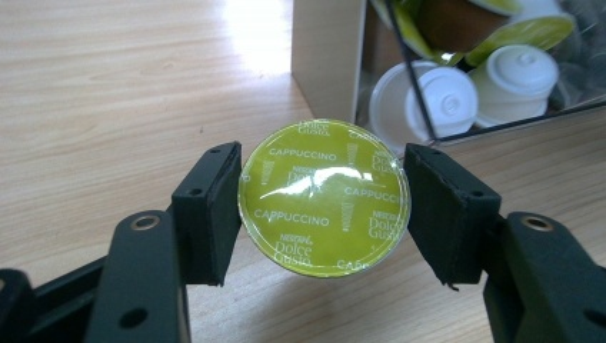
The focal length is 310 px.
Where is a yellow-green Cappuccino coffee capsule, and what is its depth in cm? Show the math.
Location: (325, 195)
Opposite edges: (239, 198), (409, 198)
Apparent size = 409 - 239 = 170 px
Actual size ≈ 4.9 cm
Depth = focal length * actual size / apparent size = 310 * 4.9 / 170 = 8.9 cm
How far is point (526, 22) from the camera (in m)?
0.16
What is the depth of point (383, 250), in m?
0.09
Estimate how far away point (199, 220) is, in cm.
7.2
